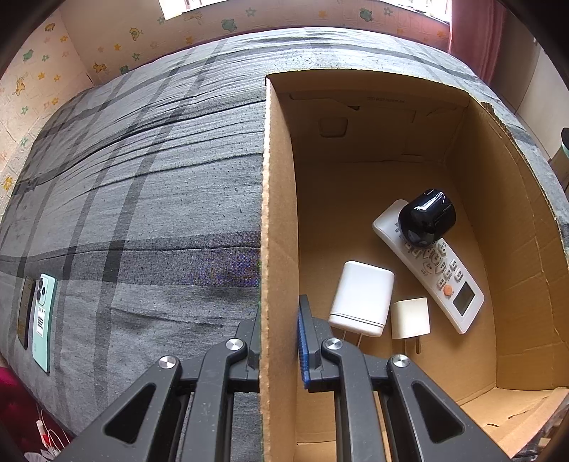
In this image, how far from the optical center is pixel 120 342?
0.557ft

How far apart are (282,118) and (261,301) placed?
5.57 inches

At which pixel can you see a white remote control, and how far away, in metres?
(432,270), 0.152 metres

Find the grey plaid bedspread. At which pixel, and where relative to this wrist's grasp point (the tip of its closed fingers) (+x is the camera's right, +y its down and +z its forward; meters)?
[142,199], offset (-0.184, -0.097, 0.116)

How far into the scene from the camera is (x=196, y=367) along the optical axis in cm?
6.9

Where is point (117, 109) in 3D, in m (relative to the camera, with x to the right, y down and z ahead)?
(-0.478, -0.398, 0.410)

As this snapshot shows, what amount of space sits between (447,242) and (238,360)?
218 millimetres

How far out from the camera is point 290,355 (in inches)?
3.43

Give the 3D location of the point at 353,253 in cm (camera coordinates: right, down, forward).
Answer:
(6.5, 0.7, 18.8)

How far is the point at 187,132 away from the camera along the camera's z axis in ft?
0.984

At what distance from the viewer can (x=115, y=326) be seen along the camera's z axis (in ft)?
0.581

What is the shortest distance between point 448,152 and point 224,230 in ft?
0.949

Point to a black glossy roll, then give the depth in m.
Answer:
[427,217], 0.129 m

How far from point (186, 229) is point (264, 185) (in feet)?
0.514

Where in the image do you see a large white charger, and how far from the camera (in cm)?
(361,299), 14.7 cm

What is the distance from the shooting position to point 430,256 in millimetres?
157

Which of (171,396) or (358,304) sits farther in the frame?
(358,304)

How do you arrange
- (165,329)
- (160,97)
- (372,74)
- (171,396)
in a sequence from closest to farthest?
(171,396) < (372,74) < (165,329) < (160,97)

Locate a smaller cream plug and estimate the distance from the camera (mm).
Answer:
[411, 318], 137 mm

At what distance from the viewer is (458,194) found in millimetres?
196

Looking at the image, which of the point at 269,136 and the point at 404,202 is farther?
the point at 404,202

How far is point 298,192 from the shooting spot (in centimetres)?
22.0
